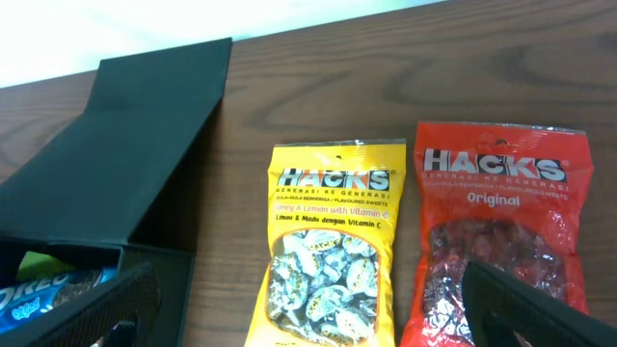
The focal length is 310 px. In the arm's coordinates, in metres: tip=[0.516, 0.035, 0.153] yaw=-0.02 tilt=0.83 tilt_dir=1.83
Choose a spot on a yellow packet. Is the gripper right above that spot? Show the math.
Yellow packet: at (335, 181)
Where the gripper would land: (364, 288)
Gap right in the image ≈ -0.018 m
Gap up in the image ≈ 0.079 m
Image right, in the arm's axes = (cos(yaw), sin(yaw)) = (cos(-0.02), sin(-0.02)) = (1.000, -0.020)
Image up, in the arm's axes = (-sin(yaw), cos(yaw)) = (0.020, 1.000)
Move = gap right * image right + gap up * image up = -0.018 * (1.000, -0.020) + 0.079 * (0.020, 1.000) = (-0.016, 0.079) m
New position = tip + move = (0.516, 0.035) + (-0.016, 0.079) = (0.500, 0.114) m
Distance to move = sqrt((-0.016)^2 + 0.079^2) = 0.081 m
Lined up (within 0.02 m)? 0.081 >= 0.02, so no
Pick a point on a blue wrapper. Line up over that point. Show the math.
Blue wrapper: at (29, 299)
Where the gripper would land: (364, 288)
Gap right in the image ≈ -0.283 m
Gap up in the image ≈ -0.011 m
Image right, in the arm's axes = (cos(yaw), sin(yaw)) = (cos(-0.02), sin(-0.02)) = (1.000, -0.020)
Image up, in the arm's axes = (-sin(yaw), cos(yaw)) = (0.020, 1.000)
Move = gap right * image right + gap up * image up = -0.283 * (1.000, -0.020) + (-0.011) * (0.020, 1.000) = (-0.283, -0.005) m
New position = tip + move = (0.516, 0.035) + (-0.283, -0.005) = (0.233, 0.030) m
Distance to move = sqrt((-0.283)^2 + (-0.005)^2) = 0.283 m
Lined up to begin with (within 0.02 m)? 0.283 >= 0.02, so no
